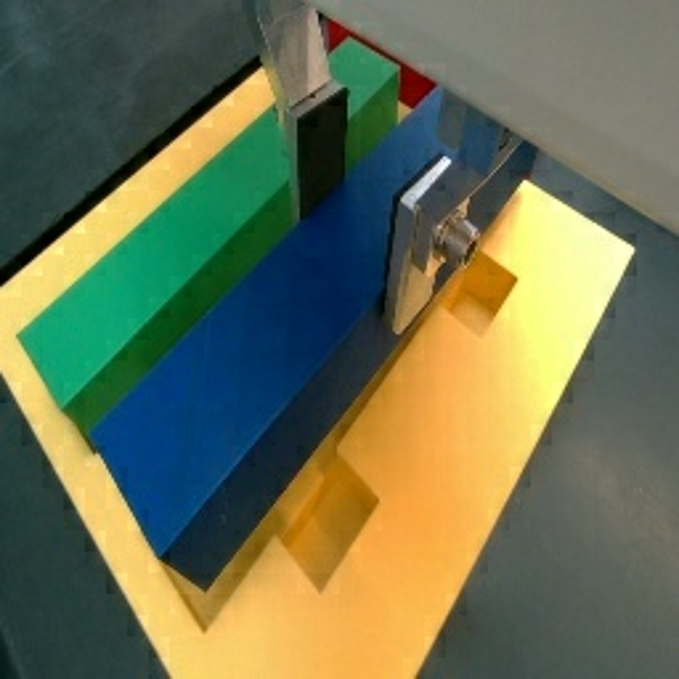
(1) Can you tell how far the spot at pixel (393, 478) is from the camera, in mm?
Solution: ~157 millimetres.
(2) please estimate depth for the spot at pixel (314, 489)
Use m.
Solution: ~0.168 metres.
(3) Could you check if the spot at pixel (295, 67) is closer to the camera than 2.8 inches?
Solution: Nope.
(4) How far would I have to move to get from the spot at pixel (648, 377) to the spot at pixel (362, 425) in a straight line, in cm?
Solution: ~17.3 centimetres.
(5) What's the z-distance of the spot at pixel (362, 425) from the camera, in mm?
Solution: ~167 millimetres.
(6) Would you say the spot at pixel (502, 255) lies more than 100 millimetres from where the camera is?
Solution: Yep.
